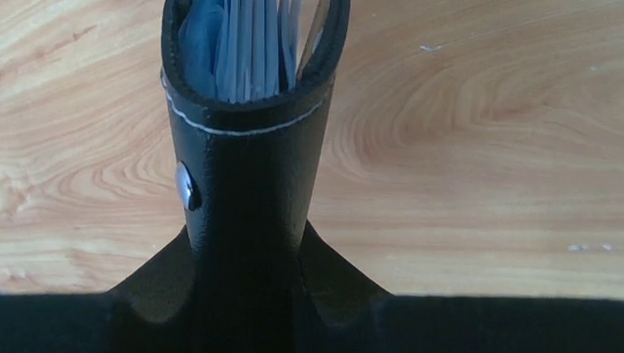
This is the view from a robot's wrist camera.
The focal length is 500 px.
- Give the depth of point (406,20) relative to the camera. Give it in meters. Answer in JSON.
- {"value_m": 0.174}
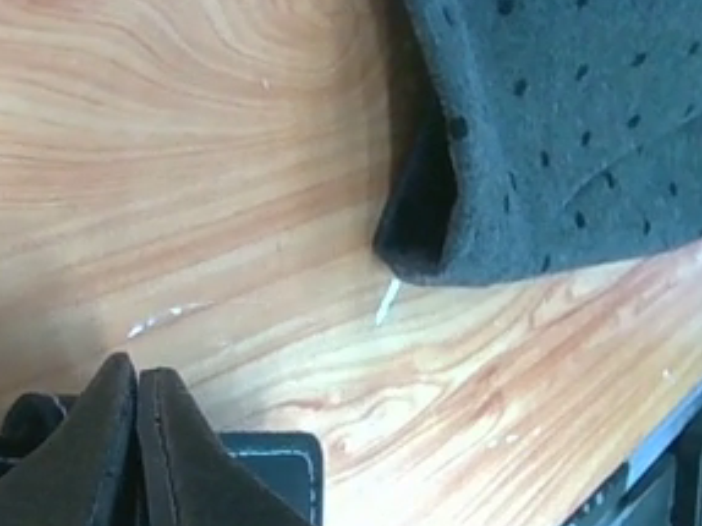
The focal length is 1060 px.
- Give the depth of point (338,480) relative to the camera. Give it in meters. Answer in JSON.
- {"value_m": 0.226}
